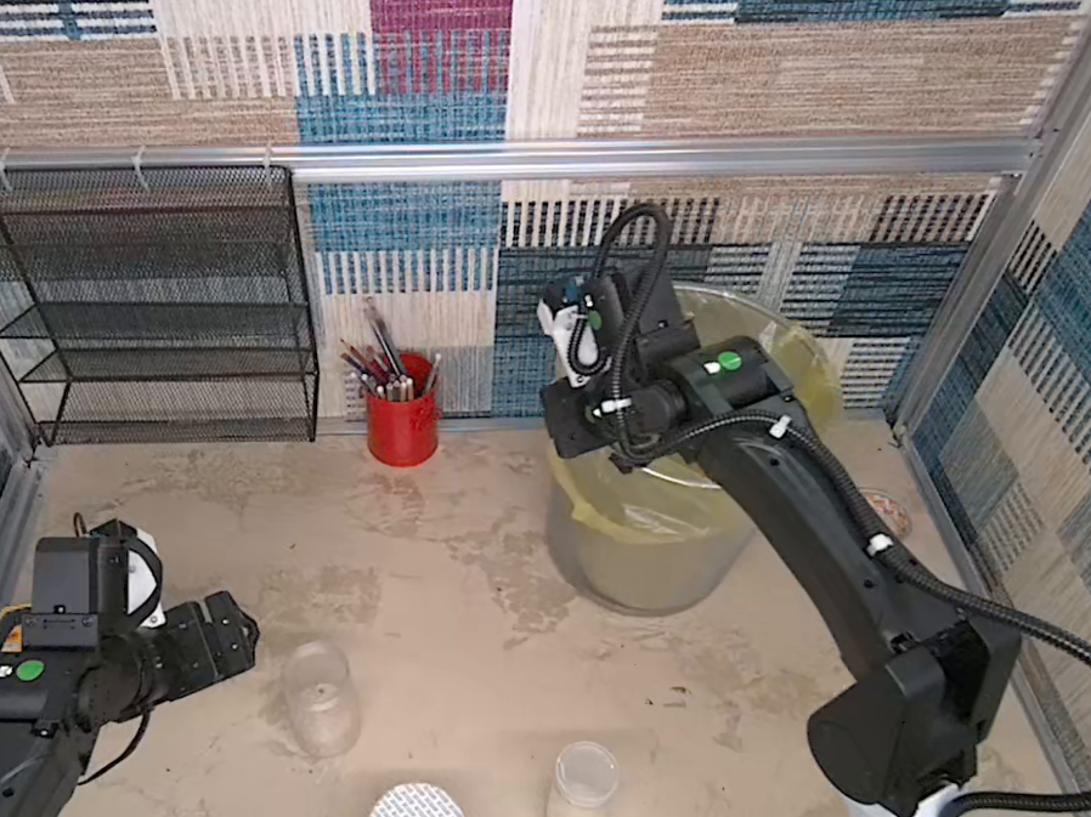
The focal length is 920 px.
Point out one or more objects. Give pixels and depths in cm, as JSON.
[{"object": "small jar with rice", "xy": [578, 812], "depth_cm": 84.9}, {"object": "black wire mesh shelf", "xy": [140, 305], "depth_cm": 112.4}, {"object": "empty clear plastic jar", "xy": [326, 719], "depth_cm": 91.6}, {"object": "pens in red cup", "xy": [377, 372], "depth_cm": 114.2}, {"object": "red pen holder cup", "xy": [401, 431], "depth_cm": 116.0}]
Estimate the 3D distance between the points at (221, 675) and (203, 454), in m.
0.552
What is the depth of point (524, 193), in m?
1.016
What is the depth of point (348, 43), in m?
0.878
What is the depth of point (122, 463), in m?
1.193
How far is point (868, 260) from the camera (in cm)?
109.2
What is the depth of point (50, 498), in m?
1.191
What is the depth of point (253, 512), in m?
1.143
